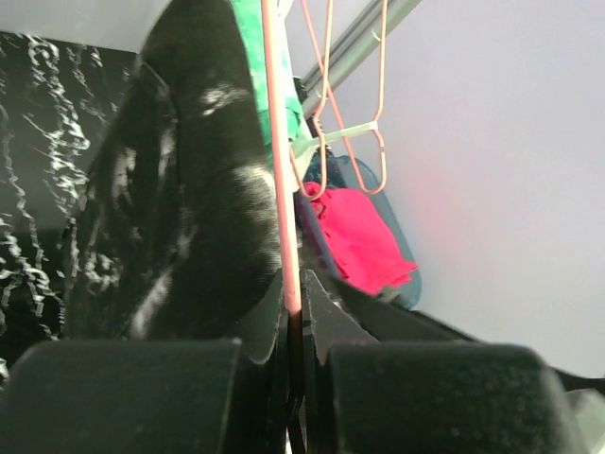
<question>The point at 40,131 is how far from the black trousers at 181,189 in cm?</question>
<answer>50.9cm.</answer>
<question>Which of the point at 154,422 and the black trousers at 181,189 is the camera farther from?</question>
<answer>The black trousers at 181,189.</answer>
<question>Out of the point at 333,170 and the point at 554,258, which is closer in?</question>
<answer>The point at 554,258.</answer>
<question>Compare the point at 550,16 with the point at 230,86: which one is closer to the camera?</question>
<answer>The point at 230,86.</answer>
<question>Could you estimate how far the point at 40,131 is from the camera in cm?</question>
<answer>55.3cm.</answer>
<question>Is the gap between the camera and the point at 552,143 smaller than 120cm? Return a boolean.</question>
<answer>True</answer>
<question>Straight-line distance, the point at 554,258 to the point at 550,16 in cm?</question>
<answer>41.3cm.</answer>
